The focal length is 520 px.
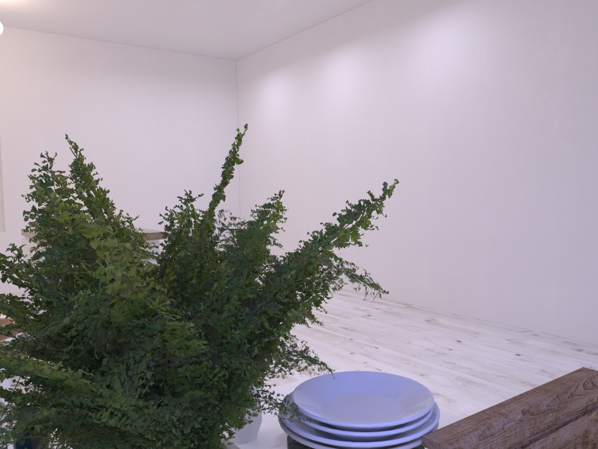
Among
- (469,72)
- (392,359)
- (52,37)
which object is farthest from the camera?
(52,37)

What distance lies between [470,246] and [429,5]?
212 centimetres

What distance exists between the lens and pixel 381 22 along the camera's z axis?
498cm

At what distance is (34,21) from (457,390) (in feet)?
18.1

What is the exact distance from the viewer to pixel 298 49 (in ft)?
20.0

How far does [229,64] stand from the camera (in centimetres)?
723

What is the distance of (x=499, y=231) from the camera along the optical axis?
4070 millimetres

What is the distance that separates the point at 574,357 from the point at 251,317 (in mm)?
3371

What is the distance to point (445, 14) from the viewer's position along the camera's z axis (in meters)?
4.37

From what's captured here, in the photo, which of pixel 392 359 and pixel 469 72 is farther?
pixel 469 72

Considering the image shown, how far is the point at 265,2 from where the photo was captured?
5083mm

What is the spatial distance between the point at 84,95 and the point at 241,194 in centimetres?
238

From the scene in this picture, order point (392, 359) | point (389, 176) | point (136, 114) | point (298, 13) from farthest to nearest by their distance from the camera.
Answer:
point (136, 114) → point (298, 13) → point (389, 176) → point (392, 359)

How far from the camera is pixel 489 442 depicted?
1.58 feet

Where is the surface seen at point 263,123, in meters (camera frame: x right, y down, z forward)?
(-0.46, -1.32, 6.80)

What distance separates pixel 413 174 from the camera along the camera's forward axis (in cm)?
475

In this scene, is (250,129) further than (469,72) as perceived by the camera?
Yes

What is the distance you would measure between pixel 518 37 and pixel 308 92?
2.62m

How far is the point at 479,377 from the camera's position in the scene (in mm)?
2958

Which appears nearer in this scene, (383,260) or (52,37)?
(383,260)

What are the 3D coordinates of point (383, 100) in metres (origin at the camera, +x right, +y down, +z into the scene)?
(0.82, -1.19, 5.01)

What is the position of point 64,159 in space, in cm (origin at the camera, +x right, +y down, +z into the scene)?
(-273, -75, 604)

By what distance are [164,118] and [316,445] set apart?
263 inches
